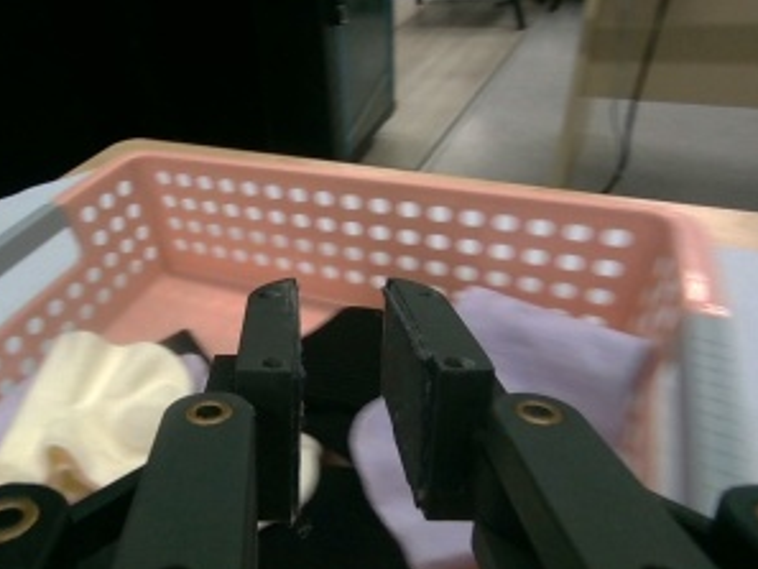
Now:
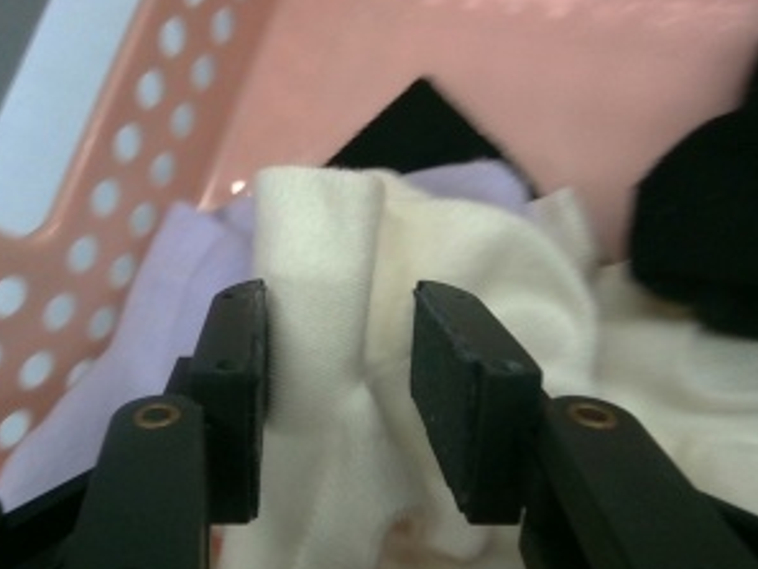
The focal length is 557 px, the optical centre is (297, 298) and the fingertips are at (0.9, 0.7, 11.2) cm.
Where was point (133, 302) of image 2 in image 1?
[0, 405]
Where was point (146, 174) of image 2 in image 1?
[38, 345]
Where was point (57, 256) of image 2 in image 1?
out of view
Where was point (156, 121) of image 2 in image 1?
[53, 323]
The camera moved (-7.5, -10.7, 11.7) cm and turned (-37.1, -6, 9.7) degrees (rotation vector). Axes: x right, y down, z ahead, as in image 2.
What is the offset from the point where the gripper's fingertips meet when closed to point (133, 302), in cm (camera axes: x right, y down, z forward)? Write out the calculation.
In image 1: (0, 405)
Lens distortion: small
With the camera's turn undone = (0, 405) rotated by (37.1, 6, -9.7) degrees = (47, 77)
Parallax in y = 77 - 302 = -225 px
Pixels from centre = 77 - 298 = -221 px
Depth = (focal length * move down - pixels from centre * move ahead) / parallax = (557 * (-10.7) - (-221) * 11.7) / (-225) = (-5959.9 - (-2585.7)) / (-225) = -3374.2 / (-225) = 15.0 cm
Right of the camera = (x - centre x) * depth / focal length = (133 - 297) * 15.0 / 557 = -4.4 cm
Down from the camera = (y - centre y) * depth / focal length = (302 - 298) * 15.0 / 557 = 0.1 cm
Offset = (right, down, depth) - fingertips = (-4.4, 0.1, 15.0) - (0.9, 0.7, 11.2) = (-5.3, -0.6, 3.8) cm
If I closed now, would that point be between the fingertips? no
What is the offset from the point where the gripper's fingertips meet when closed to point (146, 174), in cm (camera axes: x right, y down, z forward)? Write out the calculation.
In image 1: (38, 345)
Lens distortion: small
With the camera's turn undone = (38, 345) rotated by (37.1, 6, -9.7) degrees = (55, 3)
Parallax in y = 3 - 174 = -171 px
Pixels from centre = 3 - 298 = -295 px
Depth = (focal length * move down - pixels from centre * move ahead) / parallax = (557 * (-10.7) - (-295) * 11.7) / (-171) = (-5959.9 - (-3451.5)) / (-171) = -2508.4 / (-171) = 14.7 cm
Right of the camera = (x - centre x) * depth / focal length = (146 - 297) * 14.7 / 557 = -4.0 cm
Down from the camera = (y - centre y) * depth / focal length = (174 - 298) * 14.7 / 557 = -3.3 cm
Offset = (right, down, depth) - fingertips = (-4.0, -3.3, 14.7) - (0.9, 0.7, 11.2) = (-4.9, -4.0, 3.5) cm
If I closed now, would that point be between the fingertips? no
